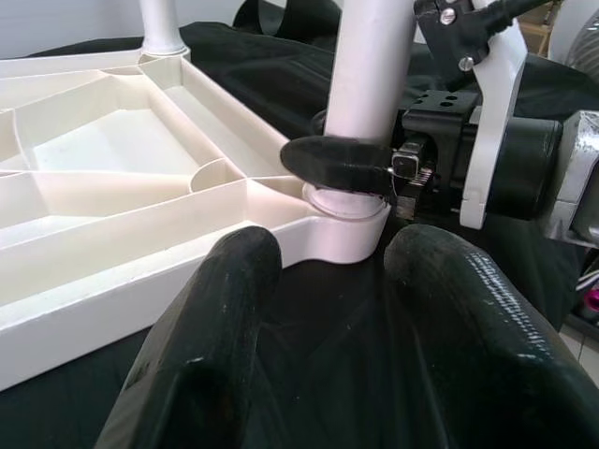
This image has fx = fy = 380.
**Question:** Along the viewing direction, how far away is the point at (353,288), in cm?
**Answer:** Approx. 20.7 centimetres.

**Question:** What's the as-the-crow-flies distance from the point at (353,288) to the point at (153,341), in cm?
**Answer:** Approx. 15.4 centimetres.

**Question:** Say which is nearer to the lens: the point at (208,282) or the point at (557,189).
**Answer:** The point at (208,282).

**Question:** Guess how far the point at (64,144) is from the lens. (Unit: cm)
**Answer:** Approx. 26.4 centimetres.

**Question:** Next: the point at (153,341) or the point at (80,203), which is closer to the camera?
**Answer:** The point at (153,341).

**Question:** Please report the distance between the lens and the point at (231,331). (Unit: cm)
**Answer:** Approx. 6.1 centimetres.

